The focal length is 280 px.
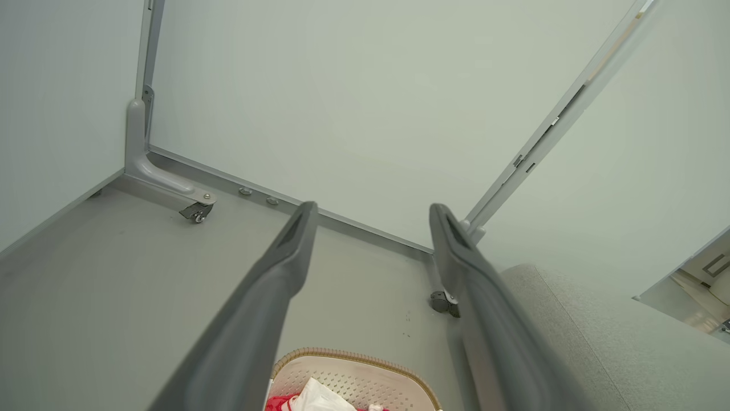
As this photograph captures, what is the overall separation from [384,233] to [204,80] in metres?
0.652

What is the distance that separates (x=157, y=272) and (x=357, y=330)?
45.7 centimetres

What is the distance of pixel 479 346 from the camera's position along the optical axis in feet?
0.213

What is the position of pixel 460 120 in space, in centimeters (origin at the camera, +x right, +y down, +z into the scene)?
(25.1, -20.1, 73.7)

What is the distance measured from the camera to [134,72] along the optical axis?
1.717 ft

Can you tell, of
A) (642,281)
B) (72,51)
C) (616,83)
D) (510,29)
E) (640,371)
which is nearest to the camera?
(72,51)

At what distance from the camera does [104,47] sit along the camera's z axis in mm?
427

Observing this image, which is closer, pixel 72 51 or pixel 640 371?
pixel 72 51

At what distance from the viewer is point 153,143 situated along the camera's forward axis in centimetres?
72.4

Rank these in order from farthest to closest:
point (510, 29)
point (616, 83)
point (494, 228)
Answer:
point (494, 228), point (616, 83), point (510, 29)

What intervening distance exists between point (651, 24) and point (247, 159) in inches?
41.76

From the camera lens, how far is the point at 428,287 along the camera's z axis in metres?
0.920

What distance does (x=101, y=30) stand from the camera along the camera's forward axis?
408 millimetres

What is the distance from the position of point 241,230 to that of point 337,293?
1.016ft

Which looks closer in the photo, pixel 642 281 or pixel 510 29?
pixel 510 29

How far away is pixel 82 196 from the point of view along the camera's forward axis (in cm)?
51.8

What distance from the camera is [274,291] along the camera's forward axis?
72mm

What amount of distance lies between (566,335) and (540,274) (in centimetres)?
14.9

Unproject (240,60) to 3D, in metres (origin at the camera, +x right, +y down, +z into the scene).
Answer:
(-0.285, -0.313, 0.633)

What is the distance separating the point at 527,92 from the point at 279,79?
61.7cm

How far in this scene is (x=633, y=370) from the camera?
1.448ft

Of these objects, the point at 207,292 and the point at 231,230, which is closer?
the point at 207,292

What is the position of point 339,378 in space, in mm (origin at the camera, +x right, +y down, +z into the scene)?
(-45, 309, 473)
